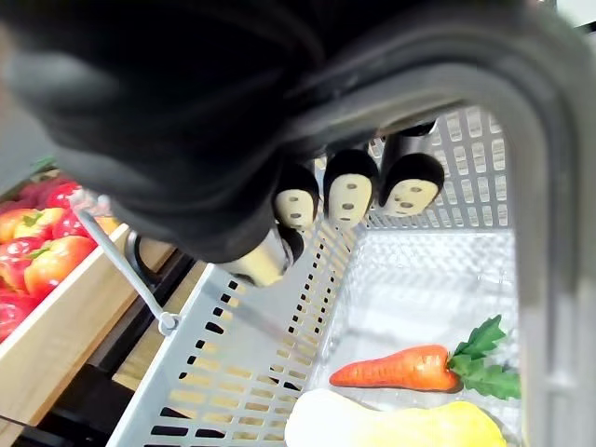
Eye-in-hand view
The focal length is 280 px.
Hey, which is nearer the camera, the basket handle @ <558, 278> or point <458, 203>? basket handle @ <558, 278>
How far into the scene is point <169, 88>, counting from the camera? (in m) 0.045
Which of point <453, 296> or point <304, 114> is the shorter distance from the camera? point <304, 114>
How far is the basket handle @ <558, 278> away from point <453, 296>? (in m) 0.257
